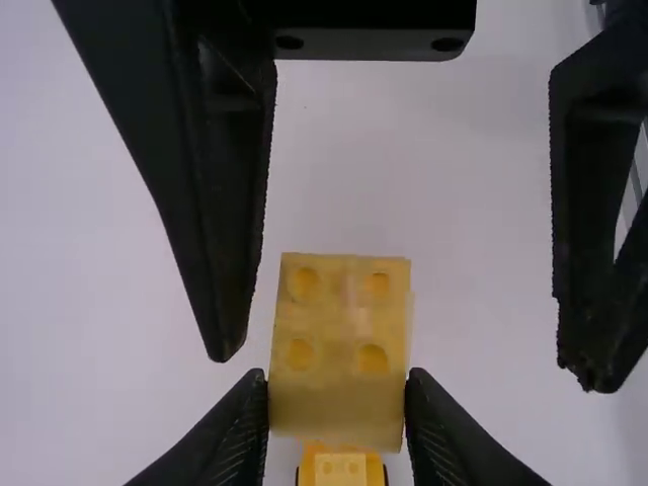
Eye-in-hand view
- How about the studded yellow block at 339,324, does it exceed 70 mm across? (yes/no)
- No
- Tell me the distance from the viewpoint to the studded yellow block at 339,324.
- 93 mm
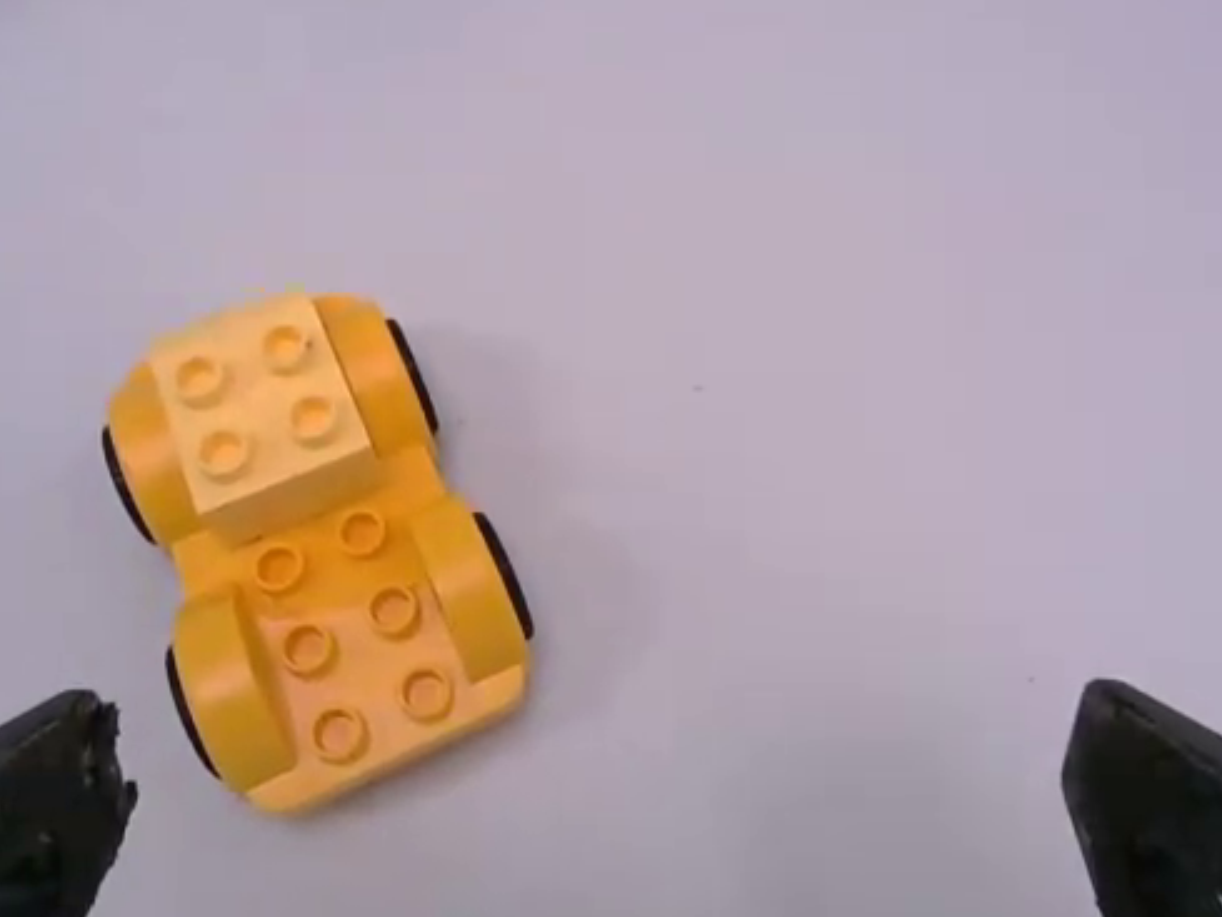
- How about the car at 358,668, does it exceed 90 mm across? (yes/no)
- No
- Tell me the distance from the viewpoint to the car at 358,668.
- 171 mm
